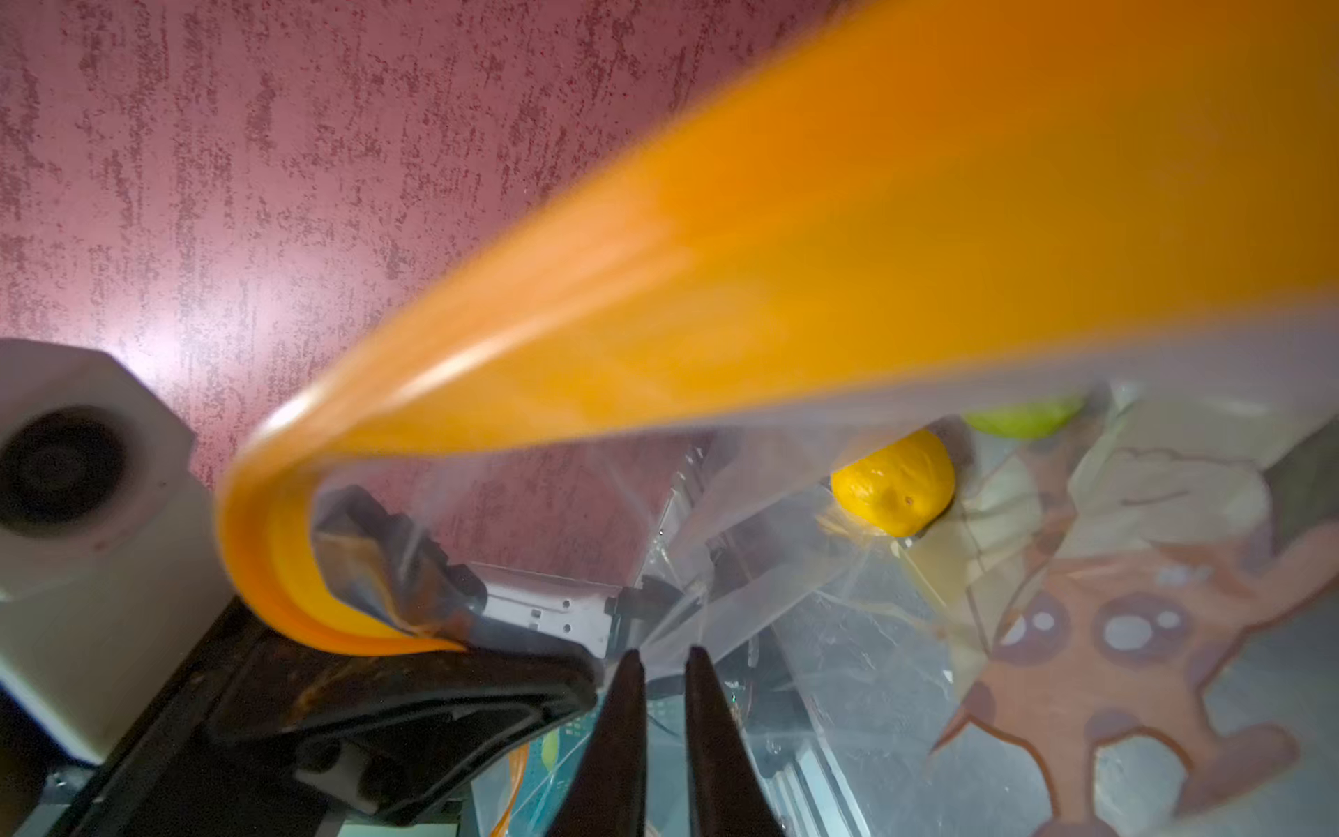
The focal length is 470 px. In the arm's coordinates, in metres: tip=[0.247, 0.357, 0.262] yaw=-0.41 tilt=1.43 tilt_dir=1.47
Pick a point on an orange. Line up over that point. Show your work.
Orange: pixel (895, 489)
Going straight down, the gripper lands at: (1294, 781)
Offset right in the picture ~ -0.069 m
Offset up in the picture ~ 0.146 m
Picture right, in the arm's axes = (cos(yaw), sin(yaw)) = (cos(-0.41), sin(-0.41)) = (0.917, -0.399)
Picture up, in the arm's axes = (-sin(yaw), cos(yaw)) = (0.399, 0.917)
Move = offset right * picture right + offset up * picture up = -0.069 * (0.917, -0.399) + 0.146 * (0.399, 0.917) = (-0.005, 0.161) m
Goal = tip + move = (0.247, 0.357) + (-0.005, 0.161) = (0.242, 0.518) m
Distance to move = sqrt((-0.005)**2 + 0.161**2) = 0.161 m
Lined up already (within 0.02 m)? 0.161 >= 0.02, so no
